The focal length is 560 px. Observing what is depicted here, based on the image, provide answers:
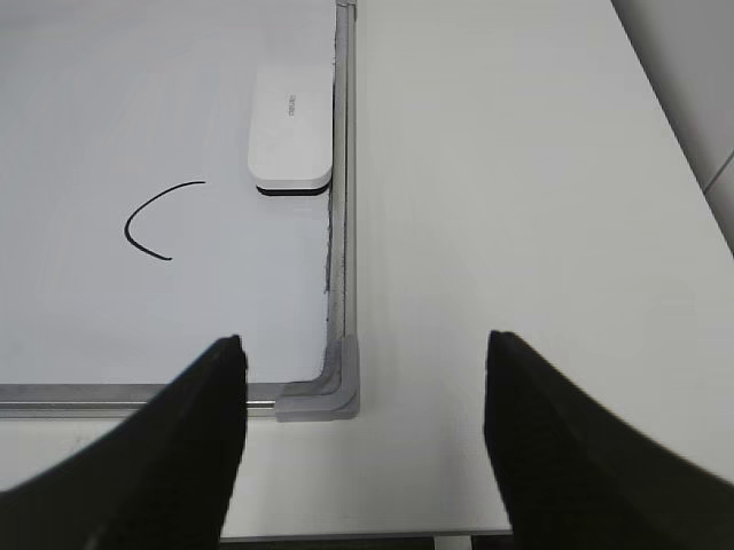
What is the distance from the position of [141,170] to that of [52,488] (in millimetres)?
402

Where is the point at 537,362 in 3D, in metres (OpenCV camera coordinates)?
(0.030, 0.020, 0.102)

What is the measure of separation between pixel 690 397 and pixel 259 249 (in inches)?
11.41

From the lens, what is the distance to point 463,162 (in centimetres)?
45.7

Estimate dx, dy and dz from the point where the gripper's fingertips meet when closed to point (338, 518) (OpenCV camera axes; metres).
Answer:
(-0.015, 0.116, 0.182)

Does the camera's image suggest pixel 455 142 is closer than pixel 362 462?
No

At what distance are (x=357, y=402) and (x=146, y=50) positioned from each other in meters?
0.390

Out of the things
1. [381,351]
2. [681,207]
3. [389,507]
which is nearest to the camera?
[389,507]

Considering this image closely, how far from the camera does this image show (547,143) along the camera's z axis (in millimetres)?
471

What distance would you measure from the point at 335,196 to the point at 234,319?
11.8cm

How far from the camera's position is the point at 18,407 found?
1.067 feet

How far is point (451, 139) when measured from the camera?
473 millimetres

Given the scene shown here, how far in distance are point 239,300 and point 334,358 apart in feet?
0.251

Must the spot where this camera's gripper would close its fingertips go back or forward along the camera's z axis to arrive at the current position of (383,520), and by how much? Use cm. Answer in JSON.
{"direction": "forward", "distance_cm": 18.2}

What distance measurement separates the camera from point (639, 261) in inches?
15.82

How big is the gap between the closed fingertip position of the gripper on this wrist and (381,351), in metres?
0.241

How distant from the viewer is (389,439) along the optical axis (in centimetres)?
32.7

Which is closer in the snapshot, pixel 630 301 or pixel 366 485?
pixel 366 485

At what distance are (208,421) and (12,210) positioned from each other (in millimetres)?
396

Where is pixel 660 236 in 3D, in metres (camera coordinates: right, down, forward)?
(0.213, -0.013, 0.415)

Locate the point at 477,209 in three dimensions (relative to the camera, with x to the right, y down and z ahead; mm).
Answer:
(82, -34, 429)

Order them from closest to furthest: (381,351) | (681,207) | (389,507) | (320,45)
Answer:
(389,507) → (381,351) → (681,207) → (320,45)

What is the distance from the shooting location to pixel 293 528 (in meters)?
0.301

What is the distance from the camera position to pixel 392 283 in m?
0.388

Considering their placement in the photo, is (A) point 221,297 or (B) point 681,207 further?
(B) point 681,207

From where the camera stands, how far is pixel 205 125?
0.465 m

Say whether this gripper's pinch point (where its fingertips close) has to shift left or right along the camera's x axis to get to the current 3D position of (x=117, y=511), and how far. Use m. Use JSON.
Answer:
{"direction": "left", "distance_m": 0.027}
